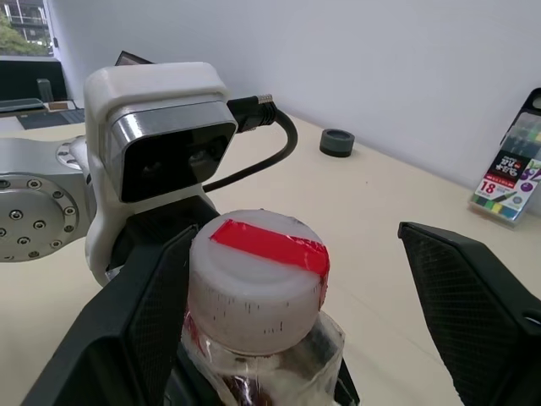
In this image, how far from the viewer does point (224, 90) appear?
12.1cm

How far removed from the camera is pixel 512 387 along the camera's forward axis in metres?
0.062

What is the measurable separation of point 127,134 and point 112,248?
0.259ft

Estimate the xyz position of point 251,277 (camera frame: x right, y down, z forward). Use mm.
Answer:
(-4, 20, 90)

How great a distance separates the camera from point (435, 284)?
0.084 meters

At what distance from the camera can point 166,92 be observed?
0.109 meters

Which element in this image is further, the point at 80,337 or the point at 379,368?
the point at 379,368

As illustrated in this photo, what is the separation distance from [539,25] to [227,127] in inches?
22.92

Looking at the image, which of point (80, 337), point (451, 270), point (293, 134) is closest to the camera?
point (80, 337)

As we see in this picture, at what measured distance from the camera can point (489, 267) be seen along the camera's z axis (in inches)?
2.81

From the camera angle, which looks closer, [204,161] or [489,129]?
[204,161]

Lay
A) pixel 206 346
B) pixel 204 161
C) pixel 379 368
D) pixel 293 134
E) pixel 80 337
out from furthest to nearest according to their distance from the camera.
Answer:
pixel 379 368
pixel 293 134
pixel 204 161
pixel 206 346
pixel 80 337

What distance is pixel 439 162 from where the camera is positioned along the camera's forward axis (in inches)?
24.45

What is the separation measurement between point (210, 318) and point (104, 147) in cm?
6.6

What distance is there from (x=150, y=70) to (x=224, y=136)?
3.3 centimetres

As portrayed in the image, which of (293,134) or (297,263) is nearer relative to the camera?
(297,263)

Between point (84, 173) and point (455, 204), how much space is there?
535 mm

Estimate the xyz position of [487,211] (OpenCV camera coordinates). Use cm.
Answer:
(33.5, 1.1, 49.7)

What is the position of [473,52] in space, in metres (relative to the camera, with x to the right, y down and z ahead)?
(0.338, -0.247, 0.533)

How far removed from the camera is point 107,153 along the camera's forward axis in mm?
111

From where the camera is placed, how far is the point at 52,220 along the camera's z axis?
0.180m

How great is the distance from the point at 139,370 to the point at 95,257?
0.111 metres

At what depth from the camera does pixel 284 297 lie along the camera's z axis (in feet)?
0.285
